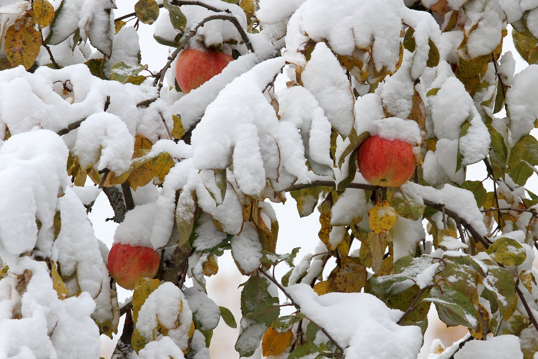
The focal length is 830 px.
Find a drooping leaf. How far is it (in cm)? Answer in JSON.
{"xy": [453, 307], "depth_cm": 88.3}
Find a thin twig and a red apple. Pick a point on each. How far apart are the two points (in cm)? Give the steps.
Thin twig: pixel (192, 34), depth ≈ 110.2 cm
Red apple: pixel (385, 161), depth ≈ 102.0 cm
Difference across the image ≈ 29.7 cm
Depth difference = 110.2 - 102.0 = 8.2 cm
Straight-line distance = √(difference across the image² + depth difference²) = √(29.7² + 8.2²) = 30.8 cm
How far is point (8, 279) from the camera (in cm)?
75.7
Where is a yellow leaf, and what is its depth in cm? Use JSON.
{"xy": [22, 42], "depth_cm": 106.3}
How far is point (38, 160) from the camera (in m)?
0.766
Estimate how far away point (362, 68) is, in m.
0.882
